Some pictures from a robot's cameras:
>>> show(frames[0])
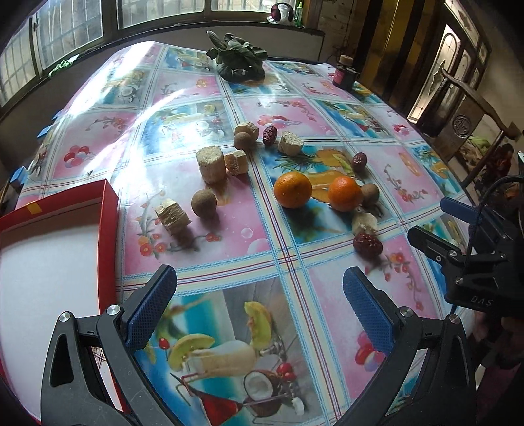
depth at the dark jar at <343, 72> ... 0.38 meters
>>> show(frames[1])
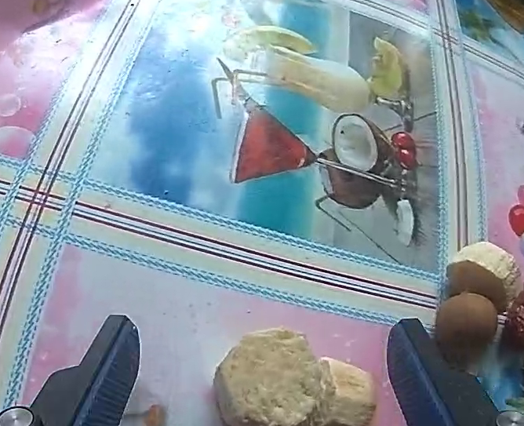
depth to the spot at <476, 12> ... 0.26 meters
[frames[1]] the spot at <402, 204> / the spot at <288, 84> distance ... 0.06 meters
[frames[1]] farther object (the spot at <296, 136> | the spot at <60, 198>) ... the spot at <296, 136>
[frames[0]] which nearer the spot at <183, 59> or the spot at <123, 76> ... the spot at <123, 76>
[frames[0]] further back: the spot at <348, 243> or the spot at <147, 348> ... the spot at <348, 243>
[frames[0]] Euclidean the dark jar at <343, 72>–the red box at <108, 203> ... 0.55 meters
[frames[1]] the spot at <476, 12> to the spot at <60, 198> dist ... 0.25 meters
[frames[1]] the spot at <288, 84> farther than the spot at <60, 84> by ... 0.03 meters
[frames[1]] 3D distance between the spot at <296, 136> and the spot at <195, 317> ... 0.08 meters
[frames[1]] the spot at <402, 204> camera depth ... 0.18 meters
